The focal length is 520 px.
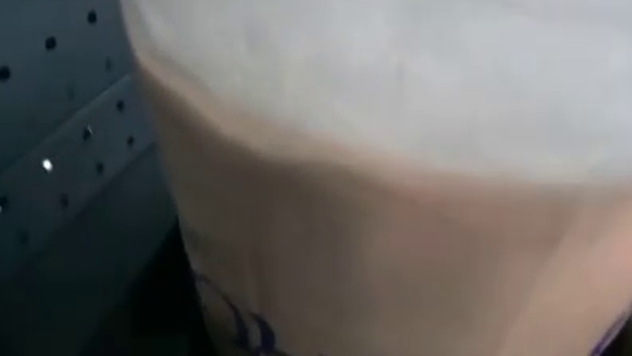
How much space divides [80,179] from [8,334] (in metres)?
0.083

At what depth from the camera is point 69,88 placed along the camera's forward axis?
0.264 m

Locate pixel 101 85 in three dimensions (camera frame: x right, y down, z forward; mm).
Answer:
(-110, -48, 280)

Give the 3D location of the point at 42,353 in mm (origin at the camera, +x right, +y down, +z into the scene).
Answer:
(-117, 76, 232)

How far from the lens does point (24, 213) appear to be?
25.8cm

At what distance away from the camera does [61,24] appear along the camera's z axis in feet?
0.813

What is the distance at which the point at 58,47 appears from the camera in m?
0.249

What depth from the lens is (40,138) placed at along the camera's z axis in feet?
0.836

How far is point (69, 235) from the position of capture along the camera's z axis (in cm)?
27.8

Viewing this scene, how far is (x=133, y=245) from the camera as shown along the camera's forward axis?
274 mm

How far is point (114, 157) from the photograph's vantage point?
0.993ft

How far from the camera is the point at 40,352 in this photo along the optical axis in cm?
23.2

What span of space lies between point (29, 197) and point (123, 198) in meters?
0.049

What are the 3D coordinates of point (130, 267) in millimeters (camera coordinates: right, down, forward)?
(-91, 44, 264)
